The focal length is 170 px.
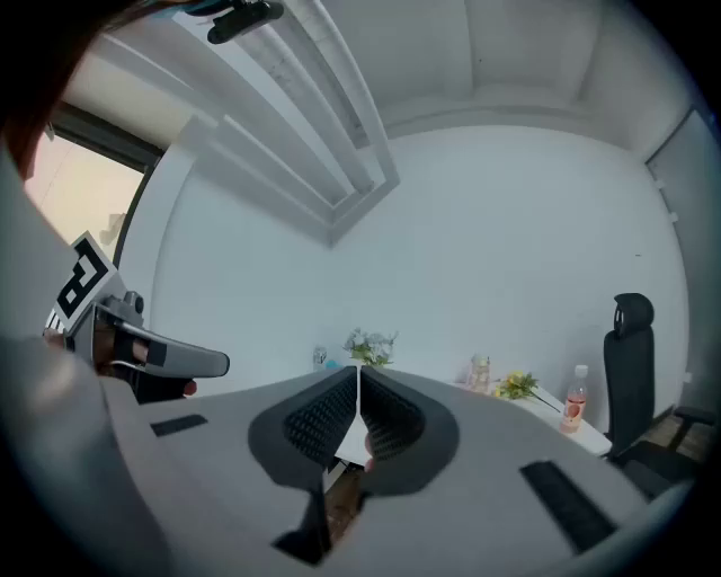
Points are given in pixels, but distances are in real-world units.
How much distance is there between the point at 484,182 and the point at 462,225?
1.185ft

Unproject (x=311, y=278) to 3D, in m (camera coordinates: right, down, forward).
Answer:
(-0.304, -0.040, 1.003)

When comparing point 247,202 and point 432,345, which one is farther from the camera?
point 432,345

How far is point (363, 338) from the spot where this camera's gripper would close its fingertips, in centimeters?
44.1

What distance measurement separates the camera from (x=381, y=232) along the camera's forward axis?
105.8 centimetres

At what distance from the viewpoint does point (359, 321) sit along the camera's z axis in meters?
1.03

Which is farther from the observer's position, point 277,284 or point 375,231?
point 375,231

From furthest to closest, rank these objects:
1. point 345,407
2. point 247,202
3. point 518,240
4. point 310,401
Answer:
point 518,240 > point 247,202 > point 345,407 > point 310,401

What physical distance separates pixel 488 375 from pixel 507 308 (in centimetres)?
35.9

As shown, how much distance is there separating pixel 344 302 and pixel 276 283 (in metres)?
0.45

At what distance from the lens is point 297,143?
74.9cm

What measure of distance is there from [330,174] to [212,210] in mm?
781

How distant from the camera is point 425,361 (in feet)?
2.77

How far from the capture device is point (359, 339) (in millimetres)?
527

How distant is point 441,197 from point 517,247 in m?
0.53

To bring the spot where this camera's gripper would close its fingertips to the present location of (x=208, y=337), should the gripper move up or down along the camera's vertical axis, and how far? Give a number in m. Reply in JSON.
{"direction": "down", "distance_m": 0.129}

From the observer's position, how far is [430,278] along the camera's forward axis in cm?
89.9

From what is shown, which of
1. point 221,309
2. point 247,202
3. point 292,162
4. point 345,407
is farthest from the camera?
point 292,162

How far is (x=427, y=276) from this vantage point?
0.91 metres

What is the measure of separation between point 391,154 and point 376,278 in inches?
29.14

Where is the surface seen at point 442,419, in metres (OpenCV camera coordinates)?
(0.028, 0.048, 0.048)

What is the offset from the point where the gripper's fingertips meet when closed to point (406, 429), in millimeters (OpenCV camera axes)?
(26, 8, -48)

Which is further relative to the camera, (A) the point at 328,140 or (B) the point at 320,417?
(A) the point at 328,140

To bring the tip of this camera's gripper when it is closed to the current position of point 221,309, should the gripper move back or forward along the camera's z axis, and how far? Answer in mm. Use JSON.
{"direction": "forward", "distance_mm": 412}

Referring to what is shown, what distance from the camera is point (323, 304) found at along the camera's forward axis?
109.6 cm

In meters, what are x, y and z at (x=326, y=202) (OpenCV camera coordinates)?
(-0.268, -0.623, 1.190)

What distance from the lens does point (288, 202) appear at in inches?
33.77
